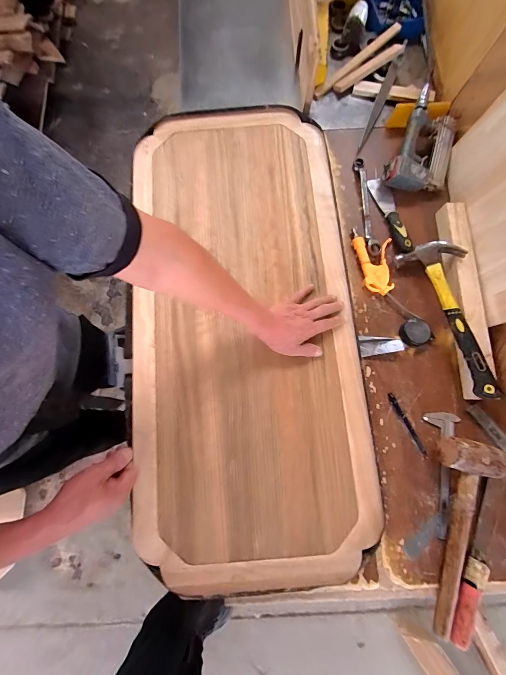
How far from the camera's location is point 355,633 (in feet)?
3.69

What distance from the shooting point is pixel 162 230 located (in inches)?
13.49

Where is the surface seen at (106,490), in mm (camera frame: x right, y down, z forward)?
(-205, 215, 409)

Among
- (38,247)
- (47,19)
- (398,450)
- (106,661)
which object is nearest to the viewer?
(38,247)

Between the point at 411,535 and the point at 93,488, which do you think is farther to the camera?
the point at 411,535

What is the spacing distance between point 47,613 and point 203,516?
1297 mm

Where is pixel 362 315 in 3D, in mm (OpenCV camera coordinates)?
(236, -49, 632)

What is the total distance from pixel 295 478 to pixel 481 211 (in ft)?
2.17

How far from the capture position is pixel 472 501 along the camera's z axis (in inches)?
20.01

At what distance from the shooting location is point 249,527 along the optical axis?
1.710 ft

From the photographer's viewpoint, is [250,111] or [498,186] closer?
[498,186]

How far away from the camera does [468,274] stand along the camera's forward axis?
61.2 centimetres

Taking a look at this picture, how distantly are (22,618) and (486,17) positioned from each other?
2406mm

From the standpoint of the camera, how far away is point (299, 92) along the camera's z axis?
734mm

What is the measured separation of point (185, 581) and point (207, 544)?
64 millimetres

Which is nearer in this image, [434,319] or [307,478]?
[307,478]

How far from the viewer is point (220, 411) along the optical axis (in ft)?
1.87

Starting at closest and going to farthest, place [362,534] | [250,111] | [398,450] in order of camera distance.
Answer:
[362,534], [398,450], [250,111]

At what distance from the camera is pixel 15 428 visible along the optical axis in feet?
1.15

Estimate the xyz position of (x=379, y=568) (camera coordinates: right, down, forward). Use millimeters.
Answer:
(229, 417, 528)

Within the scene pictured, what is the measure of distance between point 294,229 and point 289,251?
0.05 meters

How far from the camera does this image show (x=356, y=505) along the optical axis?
20.23 inches

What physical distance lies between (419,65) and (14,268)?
105.6 cm
